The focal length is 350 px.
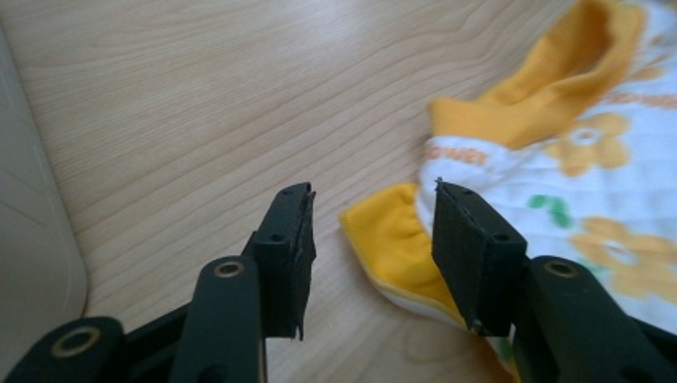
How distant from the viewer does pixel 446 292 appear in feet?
0.41

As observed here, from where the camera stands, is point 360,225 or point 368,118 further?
point 368,118

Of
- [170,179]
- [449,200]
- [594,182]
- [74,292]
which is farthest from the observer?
[170,179]

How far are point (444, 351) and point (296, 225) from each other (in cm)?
9.1

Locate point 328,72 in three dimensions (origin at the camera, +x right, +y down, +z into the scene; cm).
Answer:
(-0.6, -6.8, 19.8)

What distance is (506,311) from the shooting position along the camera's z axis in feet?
0.24

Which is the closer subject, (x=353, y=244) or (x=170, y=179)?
(x=353, y=244)

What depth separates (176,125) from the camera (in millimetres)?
179

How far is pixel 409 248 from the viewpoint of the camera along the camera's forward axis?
13.6 centimetres

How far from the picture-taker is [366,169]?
16.9 centimetres

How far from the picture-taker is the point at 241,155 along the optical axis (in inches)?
6.76

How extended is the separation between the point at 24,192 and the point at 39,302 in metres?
0.04

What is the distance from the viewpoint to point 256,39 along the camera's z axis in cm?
20.9

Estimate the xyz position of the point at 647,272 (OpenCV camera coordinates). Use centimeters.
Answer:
(7.9, 2.1, 8.8)

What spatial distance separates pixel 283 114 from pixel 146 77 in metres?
0.08

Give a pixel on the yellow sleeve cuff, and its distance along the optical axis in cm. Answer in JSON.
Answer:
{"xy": [391, 240], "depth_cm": 14.0}

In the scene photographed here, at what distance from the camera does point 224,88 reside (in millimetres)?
191

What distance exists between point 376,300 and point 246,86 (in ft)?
0.43
